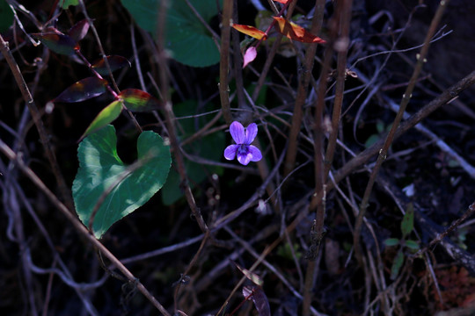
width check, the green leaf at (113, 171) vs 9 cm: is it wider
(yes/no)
no
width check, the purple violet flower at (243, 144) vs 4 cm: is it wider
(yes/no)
no
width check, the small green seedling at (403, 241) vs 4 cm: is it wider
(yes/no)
no
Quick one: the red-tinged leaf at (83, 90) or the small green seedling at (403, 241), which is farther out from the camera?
the small green seedling
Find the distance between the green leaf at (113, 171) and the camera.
27.0 cm
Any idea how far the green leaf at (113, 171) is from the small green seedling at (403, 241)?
13.6 cm
